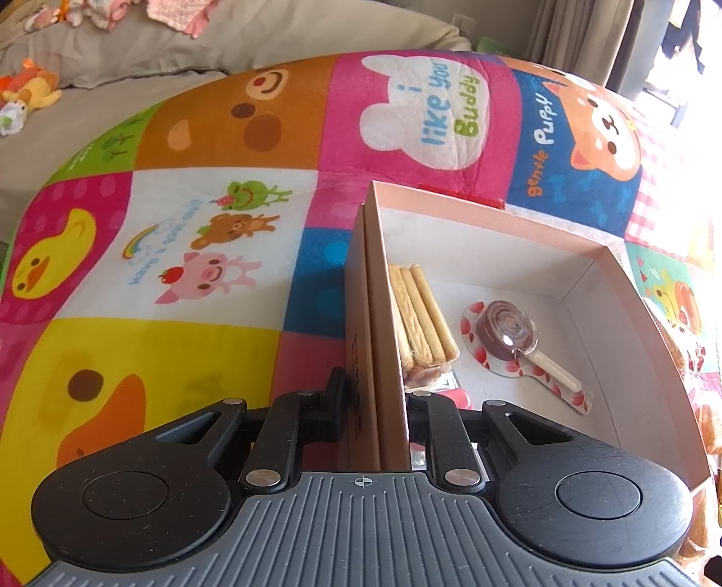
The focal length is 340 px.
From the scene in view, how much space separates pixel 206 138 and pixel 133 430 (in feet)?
0.871

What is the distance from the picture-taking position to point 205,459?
62 millimetres

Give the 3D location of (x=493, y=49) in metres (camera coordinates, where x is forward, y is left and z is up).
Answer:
(0.670, -0.338, 0.663)

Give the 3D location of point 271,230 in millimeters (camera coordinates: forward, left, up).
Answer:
(239, 70, 51)

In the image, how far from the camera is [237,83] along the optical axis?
27.7 cm

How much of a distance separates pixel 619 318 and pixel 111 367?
0.325 m

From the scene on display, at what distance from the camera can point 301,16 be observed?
63.2cm

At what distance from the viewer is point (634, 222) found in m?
0.341

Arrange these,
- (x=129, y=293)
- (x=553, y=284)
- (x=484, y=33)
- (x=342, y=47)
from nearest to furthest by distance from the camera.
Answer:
(x=129, y=293), (x=553, y=284), (x=342, y=47), (x=484, y=33)

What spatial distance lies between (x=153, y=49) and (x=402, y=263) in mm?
1023

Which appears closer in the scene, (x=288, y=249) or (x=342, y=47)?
(x=288, y=249)

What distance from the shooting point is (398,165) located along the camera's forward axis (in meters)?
0.308

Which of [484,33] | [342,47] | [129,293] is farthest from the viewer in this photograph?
[484,33]

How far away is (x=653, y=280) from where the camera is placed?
0.339 metres

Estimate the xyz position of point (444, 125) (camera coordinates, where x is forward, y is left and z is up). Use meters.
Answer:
(0.293, -0.077, 0.170)

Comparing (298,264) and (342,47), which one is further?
(342,47)

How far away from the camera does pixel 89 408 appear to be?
0.125 meters

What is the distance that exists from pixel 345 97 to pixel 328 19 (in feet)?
2.114

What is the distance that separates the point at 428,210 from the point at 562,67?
2.444ft

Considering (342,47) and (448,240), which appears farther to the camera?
(342,47)

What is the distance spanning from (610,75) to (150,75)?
1.210 metres

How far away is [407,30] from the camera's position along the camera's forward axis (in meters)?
0.664

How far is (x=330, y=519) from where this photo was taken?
48mm
